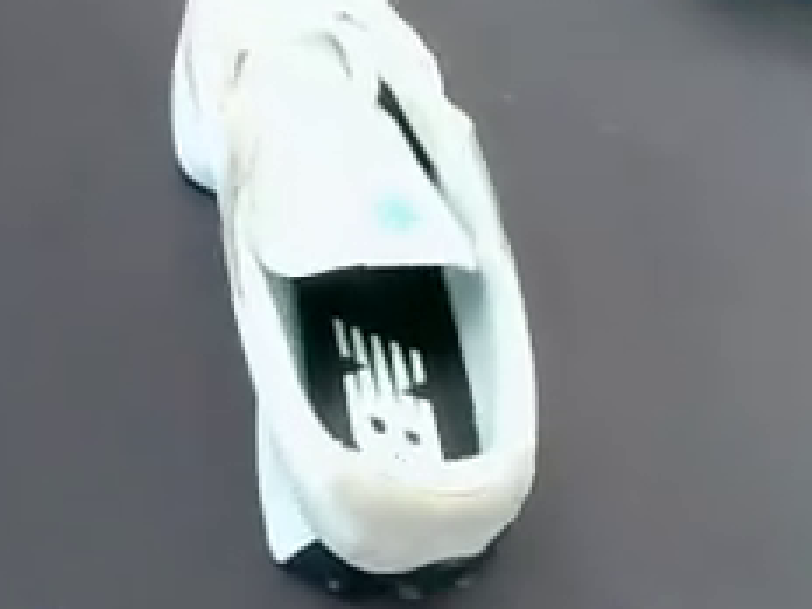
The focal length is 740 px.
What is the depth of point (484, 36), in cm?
35.1
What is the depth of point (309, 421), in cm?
20.9
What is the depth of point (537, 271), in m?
0.32
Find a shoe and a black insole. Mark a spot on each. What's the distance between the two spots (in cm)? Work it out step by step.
Shoe: at (369, 257), depth ≈ 20.7 cm
Black insole: at (383, 369), depth ≈ 26.2 cm
Difference in the image plane ≈ 3.2 cm
Depth difference = 26.2 - 20.7 = 5.5 cm
Distance = √(difference in the image plane² + depth difference²) = √(3.2² + 5.5²) = 6.4 cm
